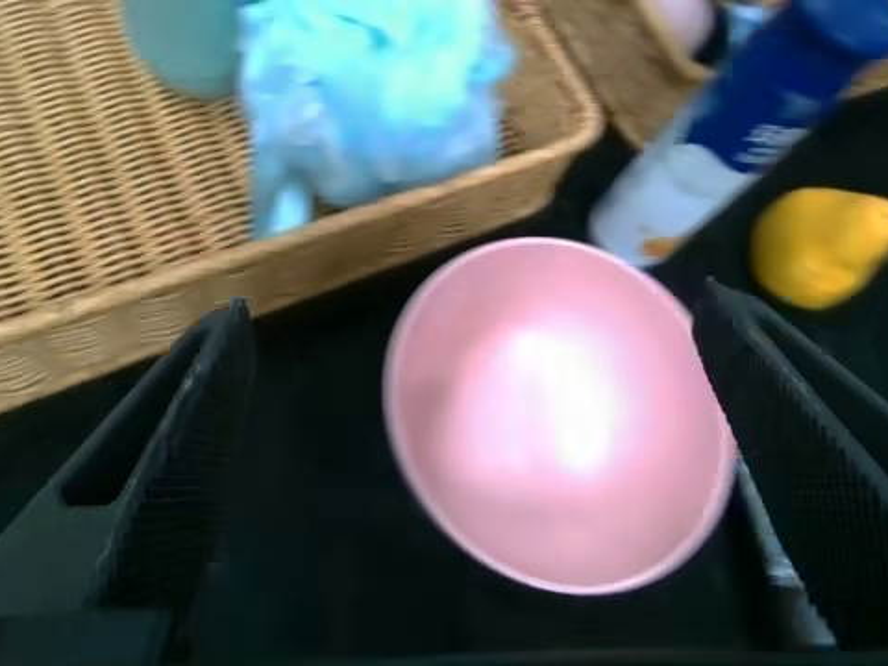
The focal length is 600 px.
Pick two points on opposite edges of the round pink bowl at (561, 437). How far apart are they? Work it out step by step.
Actual span ≈ 14.6 cm
Edge pixels: (490, 245), (616, 591)
Span in pixels = √((616 − 490)² + (591 − 245)²) = 368 px
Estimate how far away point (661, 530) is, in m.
0.244
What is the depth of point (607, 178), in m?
0.386
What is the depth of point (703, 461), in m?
0.256
